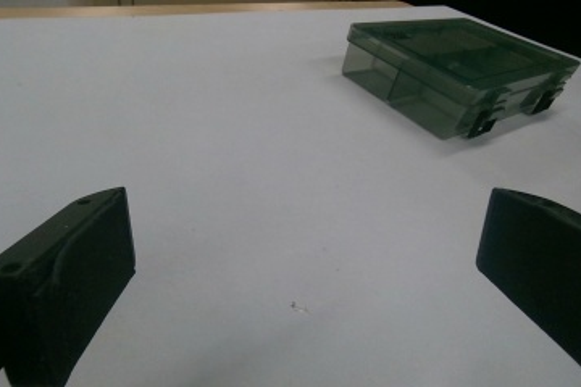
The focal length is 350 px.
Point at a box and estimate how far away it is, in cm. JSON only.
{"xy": [459, 74], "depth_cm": 26.5}
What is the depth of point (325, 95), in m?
0.307
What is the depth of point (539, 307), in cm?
7.8
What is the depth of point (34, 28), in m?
0.317
